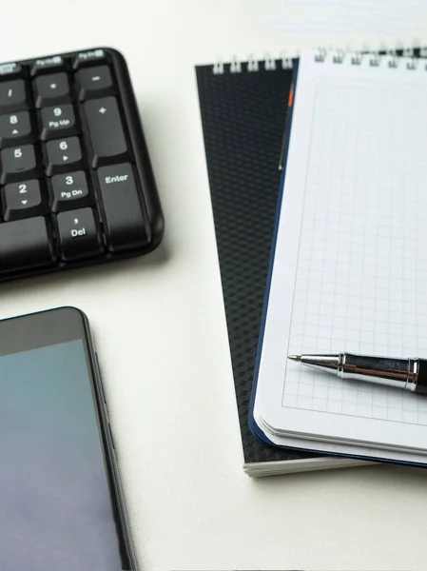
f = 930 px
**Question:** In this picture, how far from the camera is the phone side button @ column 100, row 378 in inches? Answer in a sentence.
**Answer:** Relative to the camera, the phone side button @ column 100, row 378 sits at a depth of 13.4 inches.

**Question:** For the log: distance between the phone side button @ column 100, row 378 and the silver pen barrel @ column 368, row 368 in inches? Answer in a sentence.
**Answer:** Between the phone side button @ column 100, row 378 and the silver pen barrel @ column 368, row 368, the distance is 3.8 inches.

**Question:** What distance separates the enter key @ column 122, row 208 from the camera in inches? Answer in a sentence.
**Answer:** Measured from the camera, the enter key @ column 122, row 208 is 14.3 inches away.

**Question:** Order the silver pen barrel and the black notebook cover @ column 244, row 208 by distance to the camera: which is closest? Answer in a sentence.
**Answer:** For the silver pen barrel versus the black notebook cover @ column 244, row 208, closer to the camera is the silver pen barrel.

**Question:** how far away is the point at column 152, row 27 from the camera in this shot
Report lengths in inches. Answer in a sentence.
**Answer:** The point at column 152, row 27 is at a depth of 17.3 inches.

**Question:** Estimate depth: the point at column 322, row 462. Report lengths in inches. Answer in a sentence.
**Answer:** The camera is separated from the point at column 322, row 462 by 12.7 inches.

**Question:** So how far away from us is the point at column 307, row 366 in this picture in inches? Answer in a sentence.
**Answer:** From the look of it, the point at column 307, row 366 is 13.2 inches from the camera.

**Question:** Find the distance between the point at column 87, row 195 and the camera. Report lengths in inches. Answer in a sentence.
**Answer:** The z-distance from the camera to the point at column 87, row 195 is 14.4 inches.

